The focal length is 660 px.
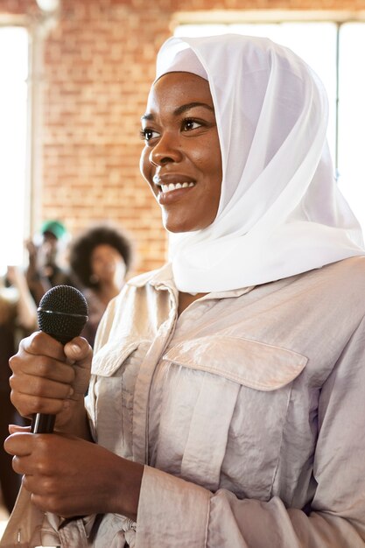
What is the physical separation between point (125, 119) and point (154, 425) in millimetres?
4725

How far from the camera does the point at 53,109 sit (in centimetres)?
586

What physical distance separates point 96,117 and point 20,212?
43.9 inches

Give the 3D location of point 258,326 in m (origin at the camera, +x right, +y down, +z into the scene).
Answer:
(0.15, 0.11, 1.33)

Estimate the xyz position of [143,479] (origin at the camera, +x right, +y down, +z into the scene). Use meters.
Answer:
(-0.07, 0.38, 1.24)

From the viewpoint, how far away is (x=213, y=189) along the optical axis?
153 centimetres

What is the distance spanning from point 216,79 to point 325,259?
0.49 meters

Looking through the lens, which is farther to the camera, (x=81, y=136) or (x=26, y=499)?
(x=81, y=136)

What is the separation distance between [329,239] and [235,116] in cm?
35

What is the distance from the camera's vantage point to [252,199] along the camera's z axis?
1.48 m

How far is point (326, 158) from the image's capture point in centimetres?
157

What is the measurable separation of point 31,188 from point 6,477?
269 cm

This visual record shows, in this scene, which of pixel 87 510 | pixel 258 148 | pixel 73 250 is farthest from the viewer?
pixel 73 250

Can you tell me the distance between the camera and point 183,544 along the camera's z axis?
1.23 m

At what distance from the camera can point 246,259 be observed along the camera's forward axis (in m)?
1.44

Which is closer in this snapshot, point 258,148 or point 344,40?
point 258,148

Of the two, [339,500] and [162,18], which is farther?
[162,18]

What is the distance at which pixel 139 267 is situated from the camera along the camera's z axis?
5.79 m

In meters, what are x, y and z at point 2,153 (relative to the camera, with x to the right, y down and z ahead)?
(-1.64, -1.09, 6.03)

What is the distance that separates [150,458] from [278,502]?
0.30m

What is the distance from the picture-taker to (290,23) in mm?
5781

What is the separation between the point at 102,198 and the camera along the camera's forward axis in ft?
19.2

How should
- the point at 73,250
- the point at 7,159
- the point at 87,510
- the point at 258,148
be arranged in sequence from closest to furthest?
the point at 87,510, the point at 258,148, the point at 73,250, the point at 7,159
